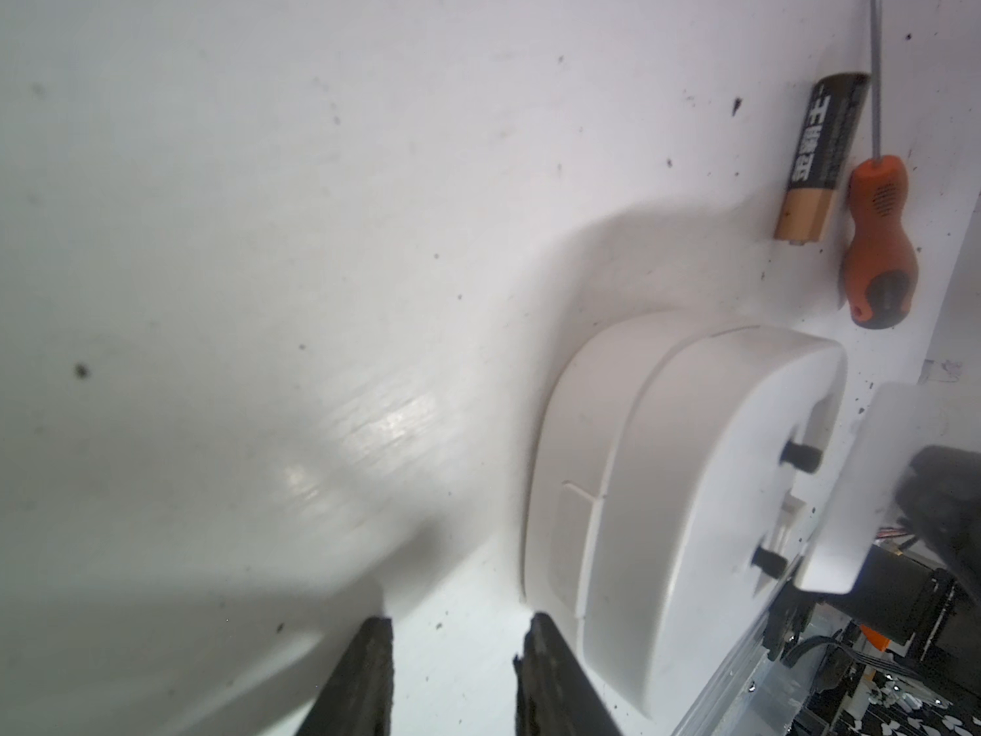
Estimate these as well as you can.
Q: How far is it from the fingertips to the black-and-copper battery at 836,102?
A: From the fingertips, the distance to the black-and-copper battery at 836,102 comes to 18.7 centimetres.
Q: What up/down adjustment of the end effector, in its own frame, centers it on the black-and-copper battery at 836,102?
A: The gripper's vertical error to the black-and-copper battery at 836,102, expressed in its own frame, is 10.0 centimetres up.
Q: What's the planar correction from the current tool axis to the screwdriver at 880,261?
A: Aligning the claw with the screwdriver at 880,261 in the gripper's own frame takes 19.3 centimetres to the right and 4.5 centimetres up.
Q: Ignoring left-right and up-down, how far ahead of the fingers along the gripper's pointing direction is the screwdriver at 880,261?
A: The approach depth from the fingertips to the screwdriver at 880,261 is about 14.2 centimetres.
